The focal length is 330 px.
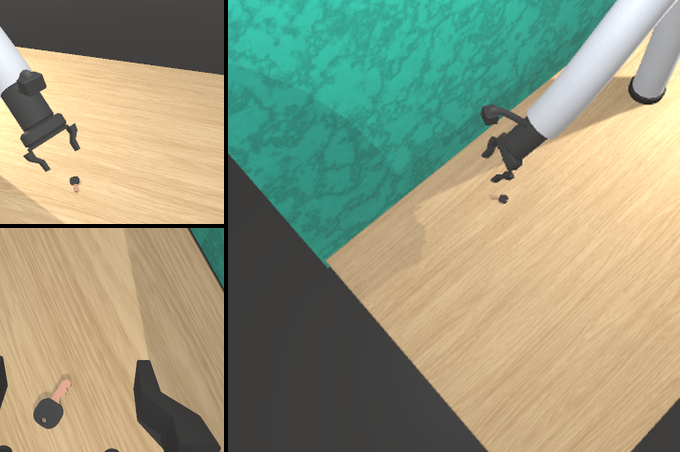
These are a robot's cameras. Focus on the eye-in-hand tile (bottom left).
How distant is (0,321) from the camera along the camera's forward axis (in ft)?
0.88

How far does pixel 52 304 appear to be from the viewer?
0.27 metres

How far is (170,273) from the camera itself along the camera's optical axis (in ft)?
0.90

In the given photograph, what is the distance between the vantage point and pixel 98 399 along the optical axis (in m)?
0.26

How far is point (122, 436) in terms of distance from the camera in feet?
0.84

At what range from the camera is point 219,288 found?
10.68 inches

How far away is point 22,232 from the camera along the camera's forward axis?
0.913ft

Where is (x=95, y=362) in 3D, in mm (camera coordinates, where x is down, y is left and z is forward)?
(18, 13, 264)

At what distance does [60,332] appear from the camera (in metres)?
0.27

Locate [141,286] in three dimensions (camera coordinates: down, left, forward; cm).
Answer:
(-4.4, -2.4, 27.2)

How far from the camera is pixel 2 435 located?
0.26m
